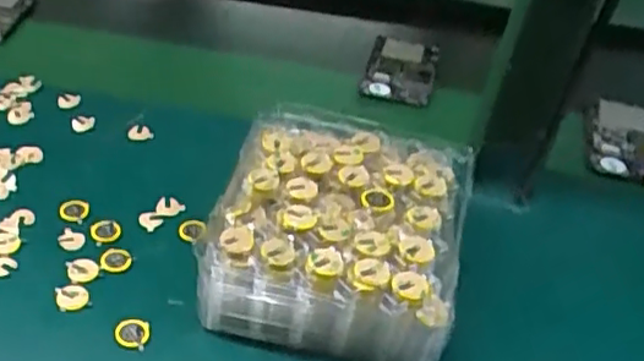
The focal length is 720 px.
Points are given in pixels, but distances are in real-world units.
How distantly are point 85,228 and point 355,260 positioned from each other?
0.197m

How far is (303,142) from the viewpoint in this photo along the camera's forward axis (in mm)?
515

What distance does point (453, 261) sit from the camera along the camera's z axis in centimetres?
44.0

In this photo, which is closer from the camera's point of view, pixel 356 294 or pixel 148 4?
pixel 356 294

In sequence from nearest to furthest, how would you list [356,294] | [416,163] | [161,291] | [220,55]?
[356,294], [161,291], [416,163], [220,55]

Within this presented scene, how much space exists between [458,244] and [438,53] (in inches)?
14.08

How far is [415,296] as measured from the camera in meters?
0.405

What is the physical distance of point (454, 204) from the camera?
484 mm

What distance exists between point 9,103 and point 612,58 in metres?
0.560

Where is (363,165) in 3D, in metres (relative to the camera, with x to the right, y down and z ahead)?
(0.026, -0.010, 0.492)

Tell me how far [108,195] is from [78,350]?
0.458 ft

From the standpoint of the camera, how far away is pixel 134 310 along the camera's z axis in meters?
0.436

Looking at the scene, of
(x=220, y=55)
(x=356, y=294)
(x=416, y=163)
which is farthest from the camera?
(x=220, y=55)

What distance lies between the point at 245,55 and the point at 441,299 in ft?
1.457

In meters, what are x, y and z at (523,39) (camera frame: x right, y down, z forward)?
(0.133, -0.094, 0.512)

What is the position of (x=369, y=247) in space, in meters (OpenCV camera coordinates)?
(0.027, 0.040, 0.427)

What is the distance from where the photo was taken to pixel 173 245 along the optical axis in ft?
1.616

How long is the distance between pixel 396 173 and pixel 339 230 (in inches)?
2.65

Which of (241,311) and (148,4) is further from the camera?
(148,4)

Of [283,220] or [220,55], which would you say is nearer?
[283,220]

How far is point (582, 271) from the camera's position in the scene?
1.621ft

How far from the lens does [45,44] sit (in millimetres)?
665

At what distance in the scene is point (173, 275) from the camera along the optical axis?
46.3 cm
